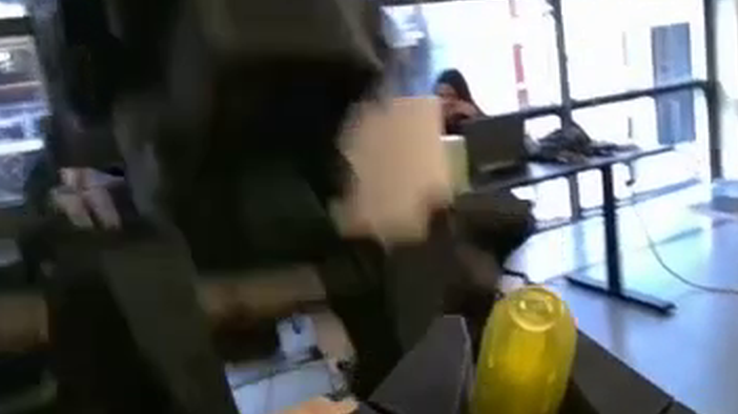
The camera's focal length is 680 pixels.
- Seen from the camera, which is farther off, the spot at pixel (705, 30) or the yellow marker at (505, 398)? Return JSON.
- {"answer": "spot at pixel (705, 30)"}
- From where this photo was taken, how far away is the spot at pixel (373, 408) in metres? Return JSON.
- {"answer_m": 0.07}
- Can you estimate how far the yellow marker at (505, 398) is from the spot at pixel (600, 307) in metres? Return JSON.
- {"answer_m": 3.54}
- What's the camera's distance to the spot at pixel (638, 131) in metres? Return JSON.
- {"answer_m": 4.61}
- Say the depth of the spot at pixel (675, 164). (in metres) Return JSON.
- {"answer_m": 4.74}
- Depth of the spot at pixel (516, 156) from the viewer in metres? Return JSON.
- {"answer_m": 3.13}
